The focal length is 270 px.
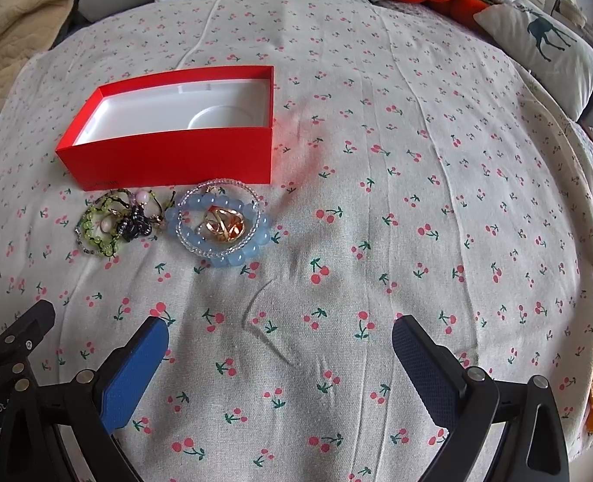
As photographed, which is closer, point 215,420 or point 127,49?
point 215,420

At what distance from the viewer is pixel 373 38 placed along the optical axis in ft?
1.072

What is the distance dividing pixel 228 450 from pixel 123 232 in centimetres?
16.8

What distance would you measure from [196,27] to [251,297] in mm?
444

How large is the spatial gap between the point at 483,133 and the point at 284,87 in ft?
0.833

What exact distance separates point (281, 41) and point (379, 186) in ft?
0.891

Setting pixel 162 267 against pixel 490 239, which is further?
pixel 490 239

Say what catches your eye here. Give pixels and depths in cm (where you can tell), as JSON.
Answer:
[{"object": "deer pillow", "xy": [547, 43]}, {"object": "green bead bracelet", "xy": [95, 231]}, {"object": "open red box", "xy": [169, 157], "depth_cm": 17.4}, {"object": "pale blue bead bracelet", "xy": [226, 252]}]

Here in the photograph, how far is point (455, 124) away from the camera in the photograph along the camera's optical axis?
10.11 inches

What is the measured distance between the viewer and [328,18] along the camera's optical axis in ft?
1.072

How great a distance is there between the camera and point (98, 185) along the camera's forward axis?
188 mm

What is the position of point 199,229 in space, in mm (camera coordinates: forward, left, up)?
(185, 70, 8)

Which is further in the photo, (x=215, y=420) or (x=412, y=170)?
(x=412, y=170)

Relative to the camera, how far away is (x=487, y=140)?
0.829ft

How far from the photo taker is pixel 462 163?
23.0 cm

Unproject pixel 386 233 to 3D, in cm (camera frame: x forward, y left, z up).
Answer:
(18.8, -6.6, 0.6)

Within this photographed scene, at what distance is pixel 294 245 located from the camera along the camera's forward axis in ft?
0.602

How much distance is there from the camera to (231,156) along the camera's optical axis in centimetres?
17.8
